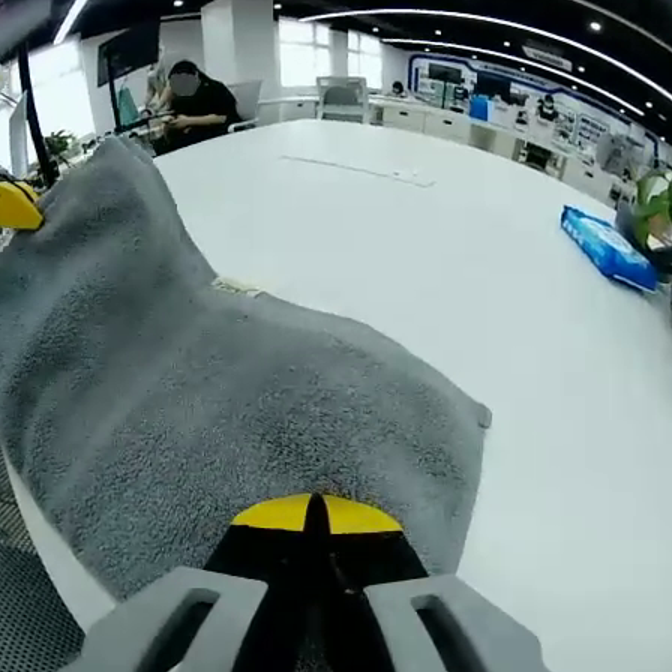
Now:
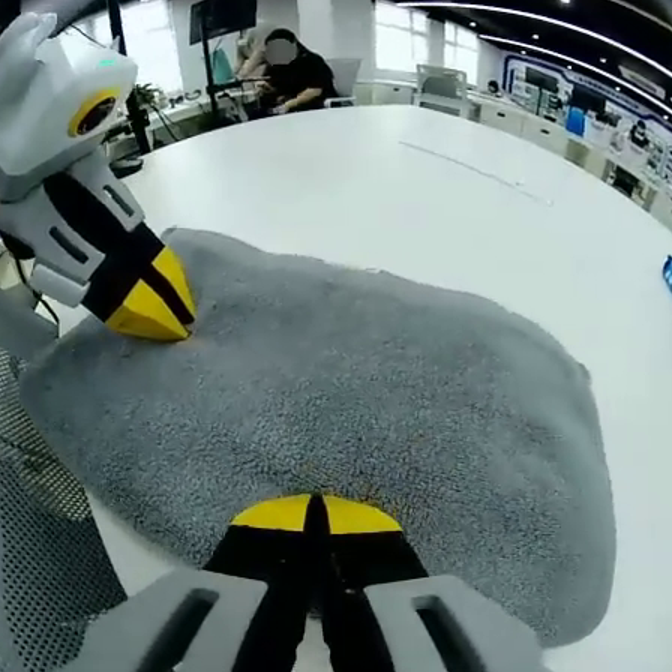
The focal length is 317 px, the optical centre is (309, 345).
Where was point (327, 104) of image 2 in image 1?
[231, 129]
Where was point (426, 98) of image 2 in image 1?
[328, 109]
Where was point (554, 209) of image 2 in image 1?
[434, 189]
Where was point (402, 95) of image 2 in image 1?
[306, 109]
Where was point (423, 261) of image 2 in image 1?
[280, 261]
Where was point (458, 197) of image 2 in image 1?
[328, 197]
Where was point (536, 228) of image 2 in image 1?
[408, 209]
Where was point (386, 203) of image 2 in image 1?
[255, 216]
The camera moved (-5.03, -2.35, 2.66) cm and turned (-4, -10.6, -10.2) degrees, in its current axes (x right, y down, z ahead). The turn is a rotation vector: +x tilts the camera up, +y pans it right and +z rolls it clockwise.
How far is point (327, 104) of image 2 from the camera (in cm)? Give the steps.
Same point in image 1: (231, 129)
Lens distortion: too large to triangulate
Estimated depth ≈ 160.8 cm
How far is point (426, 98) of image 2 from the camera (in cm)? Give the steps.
Same point in image 1: (328, 109)
Lens distortion: too large to triangulate
Estimated depth ≈ 192.4 cm
